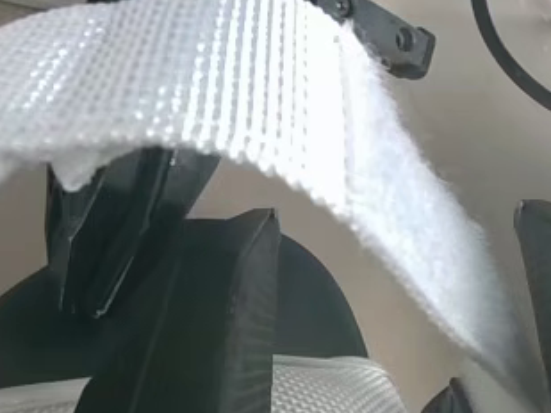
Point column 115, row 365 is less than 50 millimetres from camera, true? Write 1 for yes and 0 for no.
0

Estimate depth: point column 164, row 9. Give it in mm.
72 millimetres

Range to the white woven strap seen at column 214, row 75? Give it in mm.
65 millimetres

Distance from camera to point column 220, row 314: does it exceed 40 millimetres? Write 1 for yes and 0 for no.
1

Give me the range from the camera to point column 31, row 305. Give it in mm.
144 millimetres

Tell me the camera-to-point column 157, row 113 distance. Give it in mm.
63 millimetres

